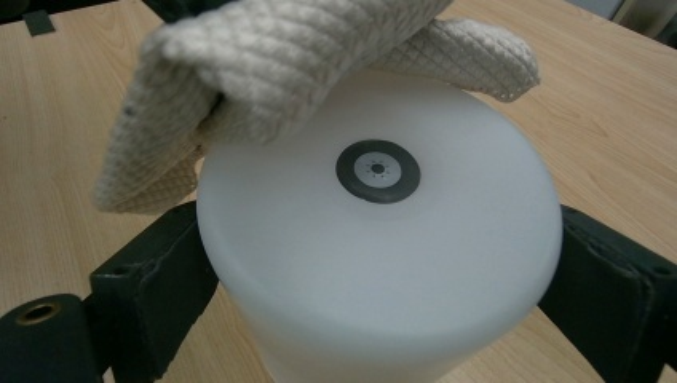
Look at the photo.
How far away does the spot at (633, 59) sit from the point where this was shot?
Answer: I'd estimate 33.9 cm.
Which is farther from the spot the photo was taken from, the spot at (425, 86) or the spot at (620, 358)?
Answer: I think the spot at (425, 86).
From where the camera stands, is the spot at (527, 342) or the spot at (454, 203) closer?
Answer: That would be the spot at (454, 203).
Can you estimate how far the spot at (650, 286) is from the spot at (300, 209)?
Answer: Estimated: 6.2 cm.
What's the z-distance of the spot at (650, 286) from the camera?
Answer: About 5.9 cm.
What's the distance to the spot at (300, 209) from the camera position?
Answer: I'd say 6.5 cm.
